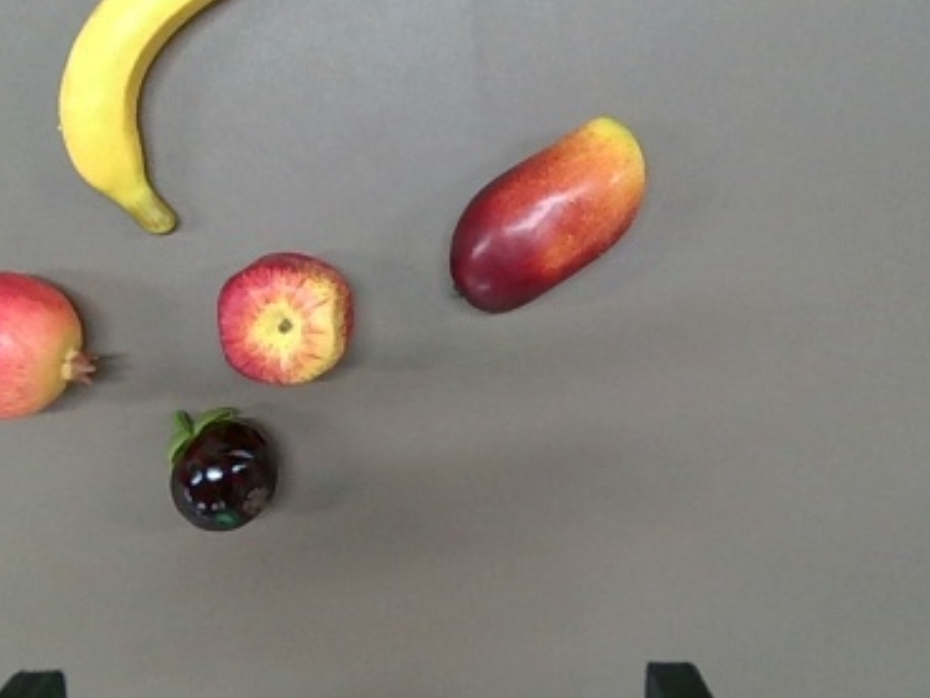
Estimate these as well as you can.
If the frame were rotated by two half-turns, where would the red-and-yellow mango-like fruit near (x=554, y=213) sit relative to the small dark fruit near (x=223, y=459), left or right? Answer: right
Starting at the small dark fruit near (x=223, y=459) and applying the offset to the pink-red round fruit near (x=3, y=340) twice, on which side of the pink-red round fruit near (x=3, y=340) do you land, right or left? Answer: left
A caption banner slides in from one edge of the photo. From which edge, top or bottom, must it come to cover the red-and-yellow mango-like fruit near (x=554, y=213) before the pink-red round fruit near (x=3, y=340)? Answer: top
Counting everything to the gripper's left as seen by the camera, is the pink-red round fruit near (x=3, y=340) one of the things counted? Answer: yes
